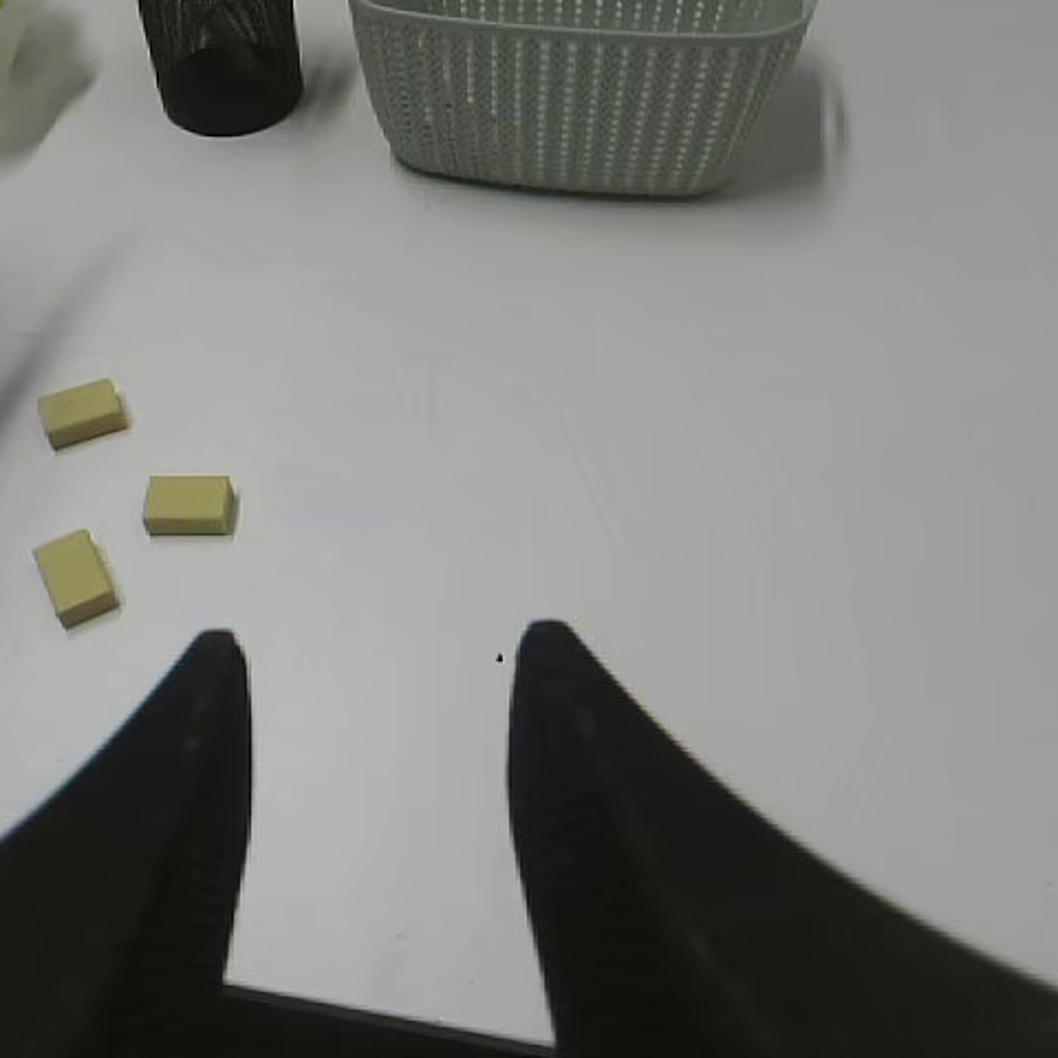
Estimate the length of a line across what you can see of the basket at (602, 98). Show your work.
Actual span ≈ 17.2 cm
Edges: (371, 98), (768, 98)
Span in pixels = 768 − 371 = 397 px
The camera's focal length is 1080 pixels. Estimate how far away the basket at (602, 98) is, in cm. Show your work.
Depth = focal length × actual span ÷ span in pixels = 1080 × 17.2 ÷ 397 = 46.8 cm
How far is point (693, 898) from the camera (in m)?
0.071
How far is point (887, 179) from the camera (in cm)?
50.0
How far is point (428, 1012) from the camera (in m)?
0.302
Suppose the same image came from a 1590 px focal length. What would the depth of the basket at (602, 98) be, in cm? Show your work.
Depth = focal length × actual span ÷ span in pixels = 1590 × 17.2 ÷ 397 = 68.9 cm
